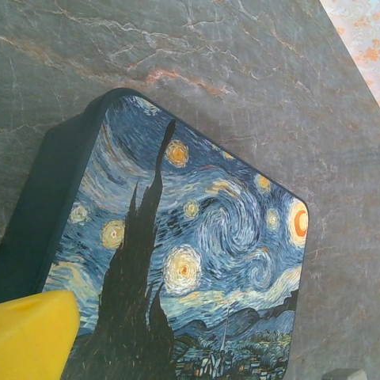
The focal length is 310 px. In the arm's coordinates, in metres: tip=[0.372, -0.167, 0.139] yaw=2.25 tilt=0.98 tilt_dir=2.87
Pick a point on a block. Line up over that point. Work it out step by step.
Block: pixel (232, 336)
Going straight down, the gripper lands at: (133, 280)
Error right in the picture ≈ 0.061 m
Error up in the picture ≈ -0.041 m
Picture right, in the arm's axes = (cos(yaw), sin(yaw)) = (cos(2.25), sin(2.25)) = (-0.628, 0.778)
Picture up, in the arm's axes = (-sin(yaw), cos(yaw)) = (-0.778, -0.628)
Move = error right * picture right + error up * picture up = 0.061 * (-0.628, 0.778) + (-0.041) * (-0.778, -0.628) = (-0.006, 0.073) m
Goal = tip + move = (0.372, -0.167) + (-0.006, 0.073) = (0.366, -0.094) m
Length of the move = sqrt((-0.006)^2 + 0.073^2) = 0.073 m
Lined up to begin with (within 0.02 m)? 0.073 >= 0.02, so no
